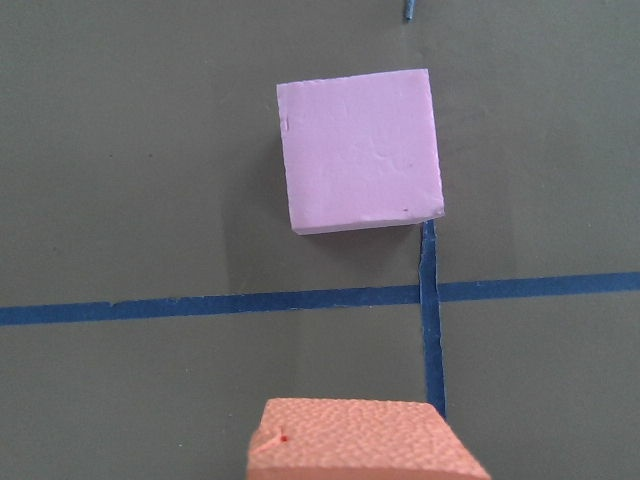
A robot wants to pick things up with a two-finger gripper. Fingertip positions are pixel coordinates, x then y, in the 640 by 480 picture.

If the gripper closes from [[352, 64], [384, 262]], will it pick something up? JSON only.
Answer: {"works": true}

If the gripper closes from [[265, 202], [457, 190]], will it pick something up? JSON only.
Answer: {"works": true}

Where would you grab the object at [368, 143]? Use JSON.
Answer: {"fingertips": [[266, 173], [450, 155]]}

